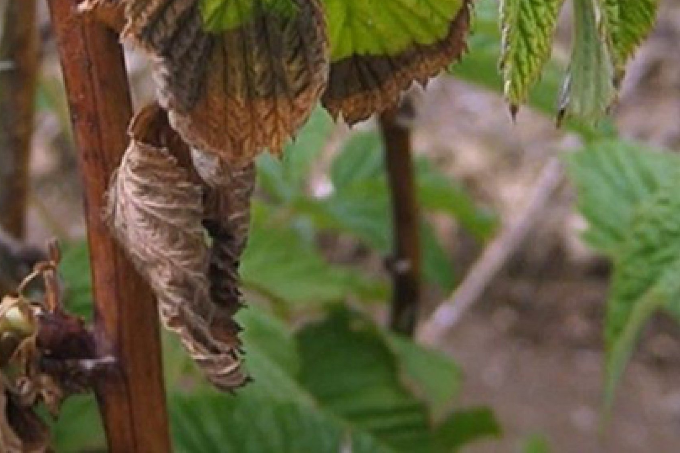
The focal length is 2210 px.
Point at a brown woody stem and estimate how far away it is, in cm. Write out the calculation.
Pixel: (403, 218)
Endpoints: (401, 103), (407, 334)
Apparent size = sqrt((407 - 401)**2 + (334 - 103)**2) = 231 px
True size ~ 6.2 cm
Distance from the camera = focal length * true size / apparent size = 2210 * 6.2 / 231 = 59.3 cm
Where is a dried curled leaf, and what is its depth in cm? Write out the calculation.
Pixel: (173, 242)
Endpoints: (134, 118), (221, 387)
Apparent size = sqrt((221 - 134)**2 + (387 - 118)**2) = 283 px
True size ~ 3.9 cm
Distance from the camera = focal length * true size / apparent size = 2210 * 3.9 / 283 = 30.5 cm
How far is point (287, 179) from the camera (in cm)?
65.2
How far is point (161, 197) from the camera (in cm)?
30.5
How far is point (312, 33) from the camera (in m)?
0.292
